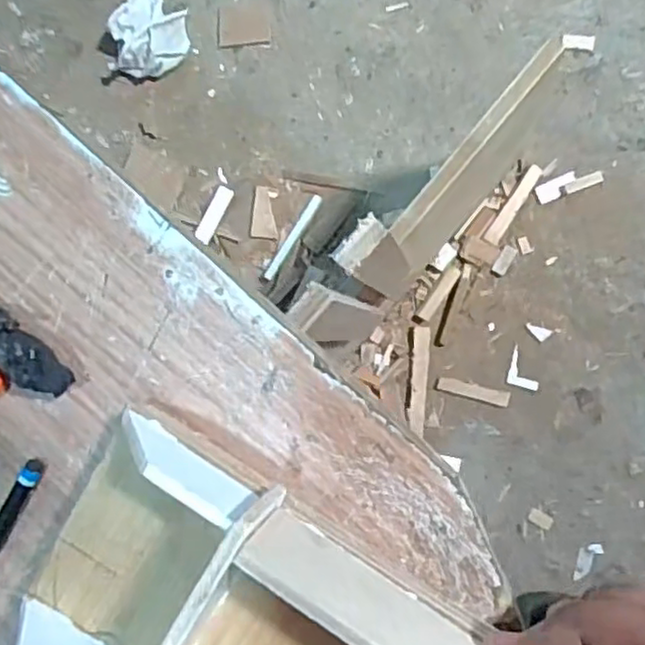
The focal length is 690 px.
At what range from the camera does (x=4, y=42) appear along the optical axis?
1.106m

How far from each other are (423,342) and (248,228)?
1.024 ft

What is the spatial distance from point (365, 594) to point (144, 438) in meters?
0.087

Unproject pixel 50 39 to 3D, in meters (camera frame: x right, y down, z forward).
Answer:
(-0.435, -0.453, 1.103)

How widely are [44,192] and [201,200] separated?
78.1cm

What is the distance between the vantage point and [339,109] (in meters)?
1.031

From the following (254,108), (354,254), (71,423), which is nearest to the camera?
(71,423)

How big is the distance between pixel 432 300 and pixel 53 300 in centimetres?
74.7

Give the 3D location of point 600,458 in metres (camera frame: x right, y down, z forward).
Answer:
(0.384, 0.188, 0.942)

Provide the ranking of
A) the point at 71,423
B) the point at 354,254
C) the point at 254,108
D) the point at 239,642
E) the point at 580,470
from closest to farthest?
the point at 239,642, the point at 71,423, the point at 354,254, the point at 580,470, the point at 254,108

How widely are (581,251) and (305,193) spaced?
1.339 feet

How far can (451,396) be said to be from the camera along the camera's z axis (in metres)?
0.976

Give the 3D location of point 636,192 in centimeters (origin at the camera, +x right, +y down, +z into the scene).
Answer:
(44.3, -18.3, 95.7)

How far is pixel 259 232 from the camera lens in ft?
3.385

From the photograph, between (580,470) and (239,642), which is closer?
(239,642)

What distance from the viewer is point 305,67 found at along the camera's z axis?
1040mm

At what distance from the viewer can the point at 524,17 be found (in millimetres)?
979

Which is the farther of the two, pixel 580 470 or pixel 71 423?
pixel 580 470

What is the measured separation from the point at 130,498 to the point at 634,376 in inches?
33.45

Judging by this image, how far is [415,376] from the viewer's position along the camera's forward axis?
980 millimetres

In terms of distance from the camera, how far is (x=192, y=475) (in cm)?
22.1

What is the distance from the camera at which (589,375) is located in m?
0.949
